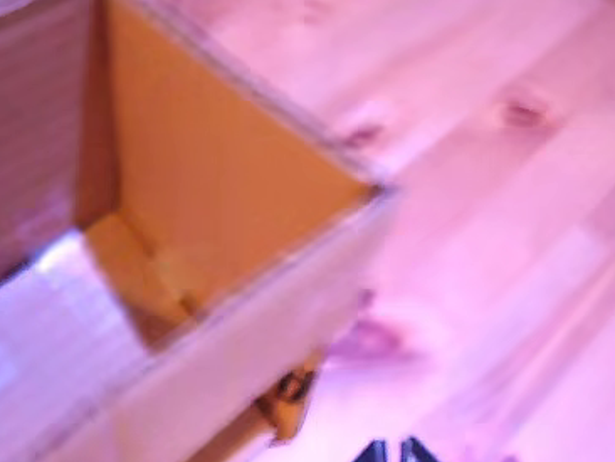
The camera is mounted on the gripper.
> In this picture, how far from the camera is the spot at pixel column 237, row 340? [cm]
17.4 cm
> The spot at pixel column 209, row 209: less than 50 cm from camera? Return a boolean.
true
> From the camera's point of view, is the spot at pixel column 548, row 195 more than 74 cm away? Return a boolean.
false
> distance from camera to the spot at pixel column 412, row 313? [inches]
14.7 in
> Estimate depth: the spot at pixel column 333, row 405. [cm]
33.8 cm
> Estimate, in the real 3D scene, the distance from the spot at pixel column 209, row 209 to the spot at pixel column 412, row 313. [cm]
16.0 cm
